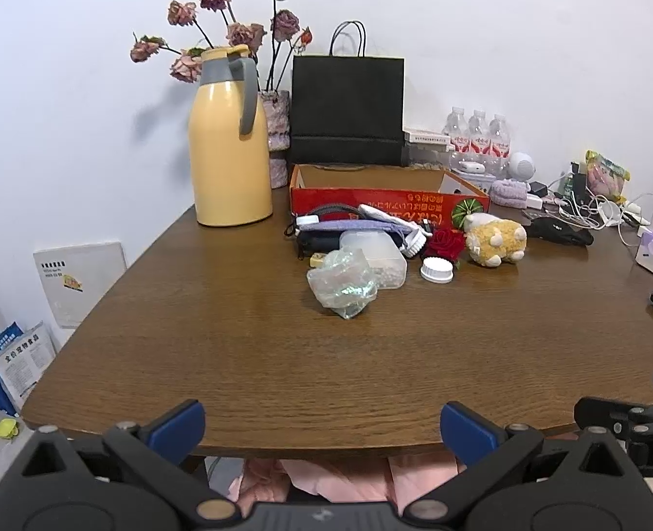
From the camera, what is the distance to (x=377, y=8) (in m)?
0.736

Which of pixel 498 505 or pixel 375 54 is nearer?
pixel 498 505

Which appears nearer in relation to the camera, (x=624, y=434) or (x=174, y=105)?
(x=624, y=434)

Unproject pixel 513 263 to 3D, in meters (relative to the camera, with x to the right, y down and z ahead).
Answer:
(0.272, -0.010, 0.481)

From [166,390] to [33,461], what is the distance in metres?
0.215

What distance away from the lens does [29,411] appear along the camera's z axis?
21.7 centimetres

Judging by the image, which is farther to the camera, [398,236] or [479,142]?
[479,142]

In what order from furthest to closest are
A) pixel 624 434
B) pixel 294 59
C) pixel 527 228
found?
1. pixel 294 59
2. pixel 527 228
3. pixel 624 434

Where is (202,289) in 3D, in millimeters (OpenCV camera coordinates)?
(-144, 26, 404)

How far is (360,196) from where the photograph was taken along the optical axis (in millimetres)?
558

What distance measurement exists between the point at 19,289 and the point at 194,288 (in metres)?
1.243

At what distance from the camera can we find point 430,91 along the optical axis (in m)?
0.830

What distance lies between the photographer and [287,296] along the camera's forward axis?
1.276 ft

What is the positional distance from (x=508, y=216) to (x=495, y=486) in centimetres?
76.4

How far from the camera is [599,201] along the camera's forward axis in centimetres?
84.8

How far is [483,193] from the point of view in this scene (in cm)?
57.1

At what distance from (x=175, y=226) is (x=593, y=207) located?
41.94 inches

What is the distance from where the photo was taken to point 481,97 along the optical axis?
2.712ft

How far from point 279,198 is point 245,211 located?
16.7 cm

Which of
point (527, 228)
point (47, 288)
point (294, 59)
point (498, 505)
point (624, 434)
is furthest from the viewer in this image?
point (47, 288)

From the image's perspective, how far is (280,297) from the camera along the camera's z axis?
1.267 ft

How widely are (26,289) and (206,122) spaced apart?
3.782 ft

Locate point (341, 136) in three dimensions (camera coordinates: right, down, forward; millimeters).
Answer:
(33, -296, 787)
